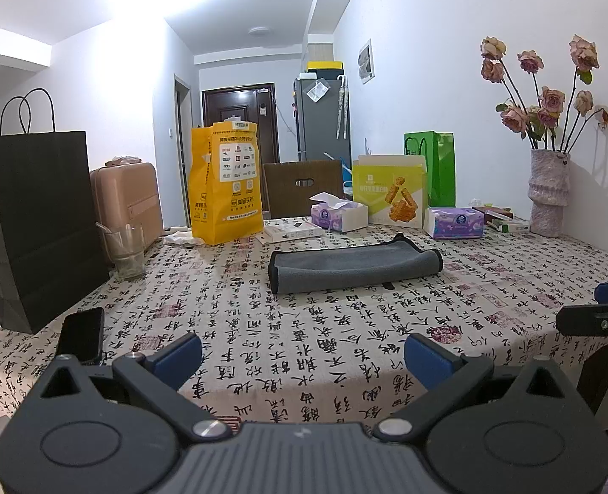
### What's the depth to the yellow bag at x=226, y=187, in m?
0.760 m

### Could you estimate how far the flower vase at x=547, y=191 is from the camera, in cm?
65.7 cm

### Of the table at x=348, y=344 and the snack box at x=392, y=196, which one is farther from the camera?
the snack box

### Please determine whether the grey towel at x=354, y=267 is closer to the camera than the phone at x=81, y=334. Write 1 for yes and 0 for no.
0

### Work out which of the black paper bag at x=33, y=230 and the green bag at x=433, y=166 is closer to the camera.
the black paper bag

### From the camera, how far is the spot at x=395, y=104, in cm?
199.7 cm

